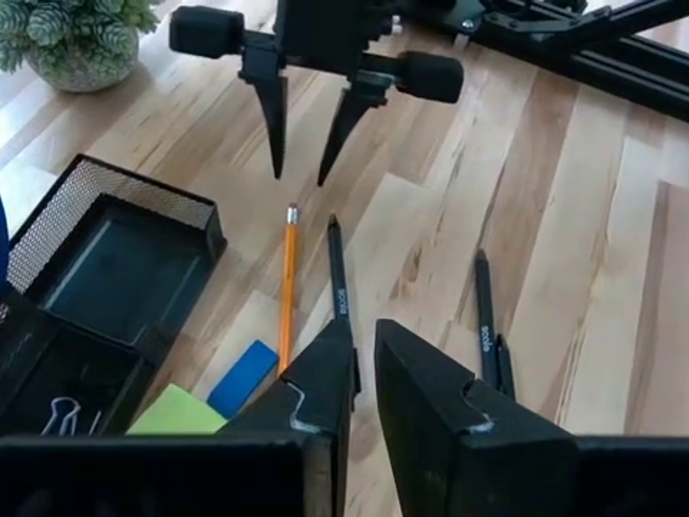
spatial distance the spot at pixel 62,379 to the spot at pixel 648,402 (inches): 15.0
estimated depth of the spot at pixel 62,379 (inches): 10.8
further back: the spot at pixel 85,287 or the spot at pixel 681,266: spot at pixel 681,266
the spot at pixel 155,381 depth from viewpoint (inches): 11.4
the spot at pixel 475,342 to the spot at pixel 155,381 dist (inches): 8.5
